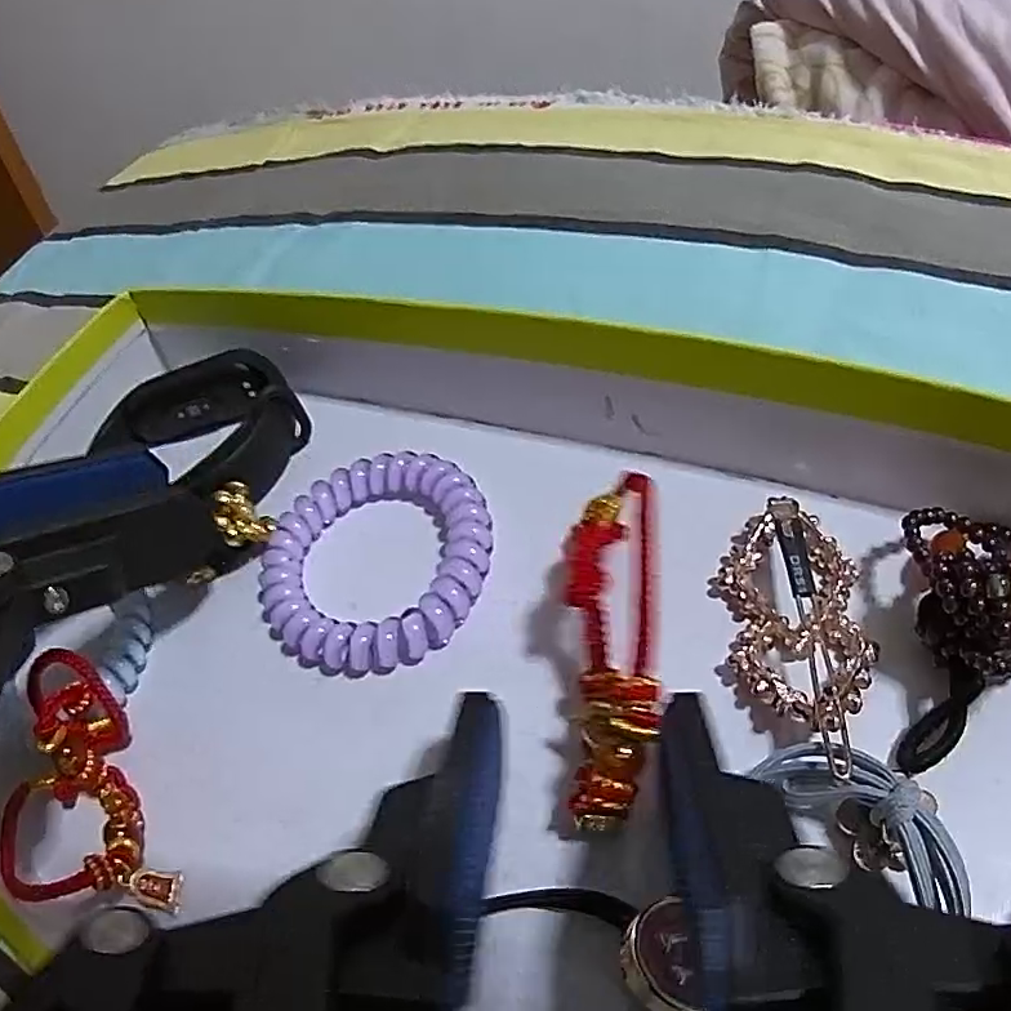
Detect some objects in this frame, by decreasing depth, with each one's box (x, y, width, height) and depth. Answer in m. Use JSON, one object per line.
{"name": "purple spiral hair tie", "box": [259, 453, 234, 223], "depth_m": 0.165}
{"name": "beaded hair clip", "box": [711, 498, 168, 278], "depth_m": 0.136}
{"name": "red braided bracelet", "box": [564, 472, 98, 358], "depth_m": 0.127}

